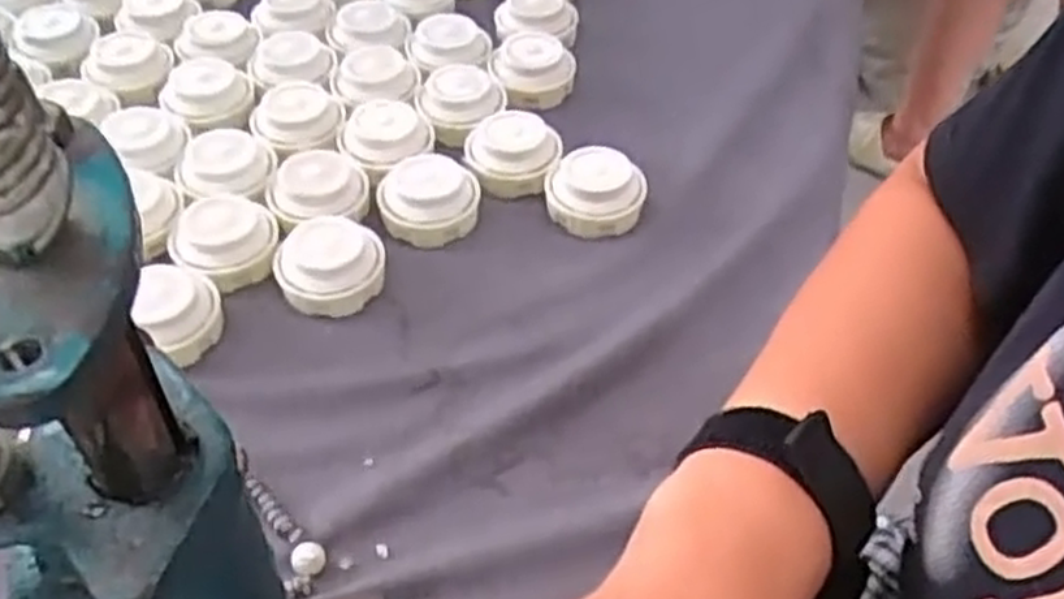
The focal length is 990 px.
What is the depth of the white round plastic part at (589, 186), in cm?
62.7
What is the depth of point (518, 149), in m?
0.636
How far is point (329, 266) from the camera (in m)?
0.565
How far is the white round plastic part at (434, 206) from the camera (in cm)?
62.5
